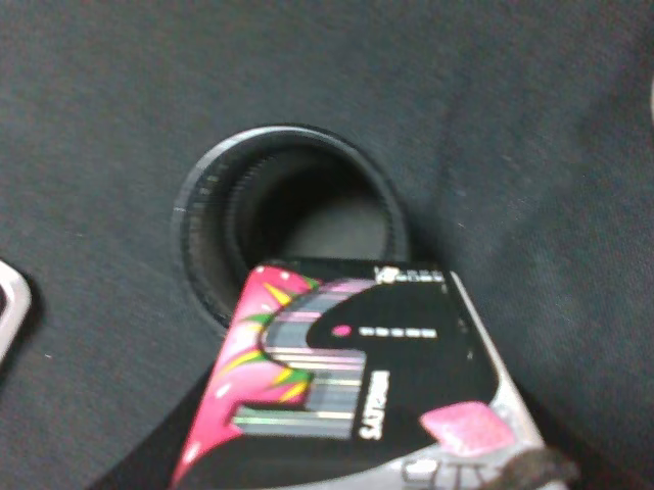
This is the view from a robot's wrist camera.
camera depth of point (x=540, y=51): 31 centimetres
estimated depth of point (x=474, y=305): 32 centimetres
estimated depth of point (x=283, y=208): 32 centimetres
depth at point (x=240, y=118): 32 centimetres
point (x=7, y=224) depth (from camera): 34 centimetres
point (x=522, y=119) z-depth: 31 centimetres
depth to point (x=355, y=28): 31 centimetres
